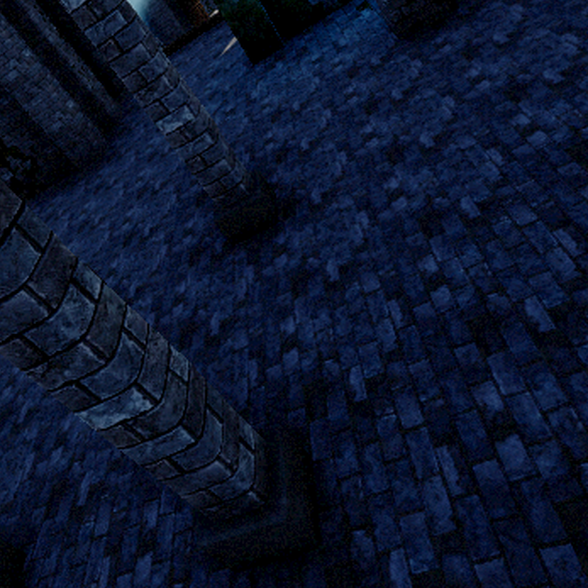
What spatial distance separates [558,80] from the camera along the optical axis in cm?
607

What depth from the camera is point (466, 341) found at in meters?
4.51

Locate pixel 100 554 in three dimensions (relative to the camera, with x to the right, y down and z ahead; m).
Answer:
(-1.71, 2.25, 4.90)

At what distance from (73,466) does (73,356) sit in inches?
145

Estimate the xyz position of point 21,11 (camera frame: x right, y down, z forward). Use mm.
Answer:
(-6820, -7049, 12196)

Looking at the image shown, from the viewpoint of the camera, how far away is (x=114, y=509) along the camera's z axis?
517 cm

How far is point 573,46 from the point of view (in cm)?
635

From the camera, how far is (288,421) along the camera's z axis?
485 centimetres

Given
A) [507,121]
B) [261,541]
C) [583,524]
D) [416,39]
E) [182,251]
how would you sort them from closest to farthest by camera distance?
[583,524] < [261,541] < [507,121] < [182,251] < [416,39]

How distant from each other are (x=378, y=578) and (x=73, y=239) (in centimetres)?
865

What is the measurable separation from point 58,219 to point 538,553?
11.0m

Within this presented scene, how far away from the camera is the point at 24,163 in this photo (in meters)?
13.3

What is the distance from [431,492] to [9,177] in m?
13.5

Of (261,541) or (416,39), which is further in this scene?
(416,39)

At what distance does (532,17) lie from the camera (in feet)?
23.7

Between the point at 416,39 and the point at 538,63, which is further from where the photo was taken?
the point at 416,39

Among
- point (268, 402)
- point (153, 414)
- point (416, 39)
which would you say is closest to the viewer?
point (153, 414)

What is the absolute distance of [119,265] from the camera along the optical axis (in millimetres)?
8499

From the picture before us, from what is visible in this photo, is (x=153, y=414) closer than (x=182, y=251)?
Yes

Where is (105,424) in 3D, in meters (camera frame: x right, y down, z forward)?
(-1.08, 0.73, 3.09)

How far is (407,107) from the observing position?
729cm

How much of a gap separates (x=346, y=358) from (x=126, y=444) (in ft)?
7.53

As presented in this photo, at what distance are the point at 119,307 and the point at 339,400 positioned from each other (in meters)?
2.33
